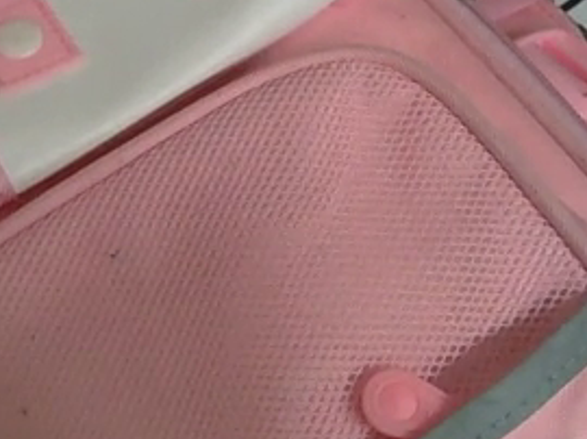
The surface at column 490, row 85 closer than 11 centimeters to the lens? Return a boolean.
False
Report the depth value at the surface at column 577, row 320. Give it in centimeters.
19 centimeters
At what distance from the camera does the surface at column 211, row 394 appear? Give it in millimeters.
180 millimeters
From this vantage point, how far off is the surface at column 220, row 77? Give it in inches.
9 inches
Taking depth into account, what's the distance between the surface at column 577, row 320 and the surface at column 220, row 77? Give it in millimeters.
103 millimeters
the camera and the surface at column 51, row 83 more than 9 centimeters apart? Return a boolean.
True
